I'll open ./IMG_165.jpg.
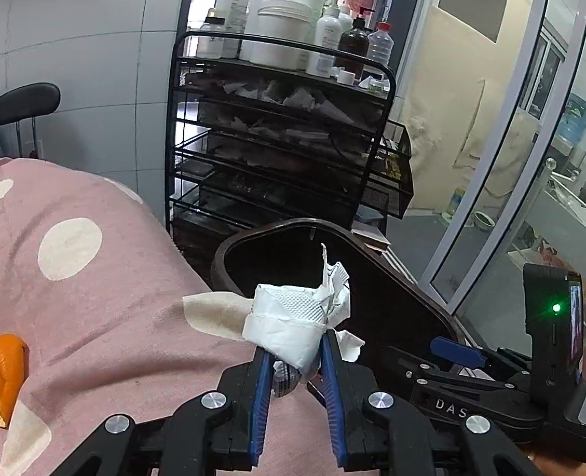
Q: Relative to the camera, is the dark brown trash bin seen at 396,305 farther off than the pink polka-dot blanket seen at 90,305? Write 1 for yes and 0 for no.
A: 1
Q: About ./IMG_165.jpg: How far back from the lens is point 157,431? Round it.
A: 7 cm.
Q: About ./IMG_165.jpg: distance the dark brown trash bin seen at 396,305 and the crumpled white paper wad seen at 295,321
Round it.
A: 33 cm.
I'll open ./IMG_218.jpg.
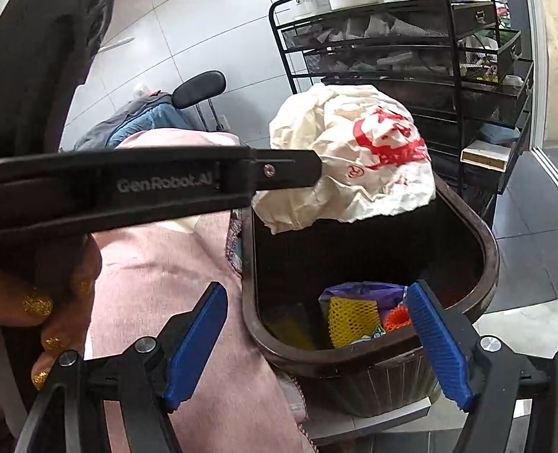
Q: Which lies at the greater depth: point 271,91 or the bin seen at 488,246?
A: Point 271,91.
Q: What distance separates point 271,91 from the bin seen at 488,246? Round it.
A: 132 cm.
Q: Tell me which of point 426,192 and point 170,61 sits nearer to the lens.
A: Point 426,192.
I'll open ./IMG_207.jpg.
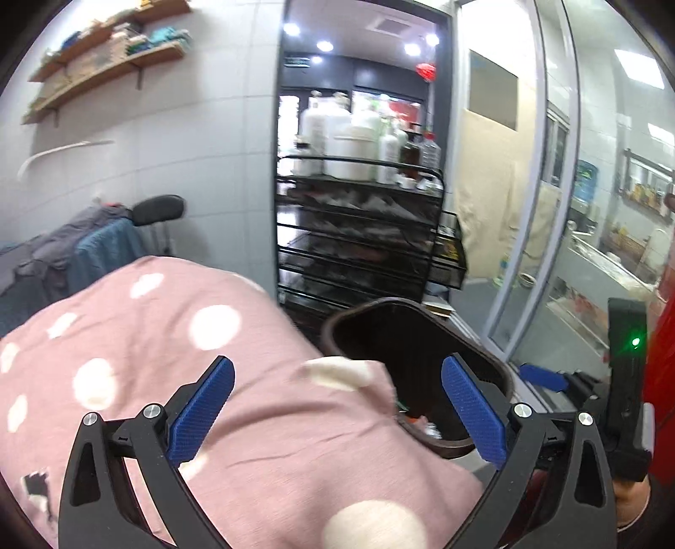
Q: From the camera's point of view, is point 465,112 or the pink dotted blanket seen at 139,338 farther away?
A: Point 465,112.
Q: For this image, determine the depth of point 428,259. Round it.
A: 63 cm.
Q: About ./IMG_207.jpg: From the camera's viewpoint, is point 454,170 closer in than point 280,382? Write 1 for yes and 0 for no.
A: 0
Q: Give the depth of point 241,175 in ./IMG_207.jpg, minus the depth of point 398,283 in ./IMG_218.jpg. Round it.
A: 66 cm.
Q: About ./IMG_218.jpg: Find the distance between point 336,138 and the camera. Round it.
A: 14 cm.
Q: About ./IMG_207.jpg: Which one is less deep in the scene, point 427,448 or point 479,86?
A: Point 427,448.
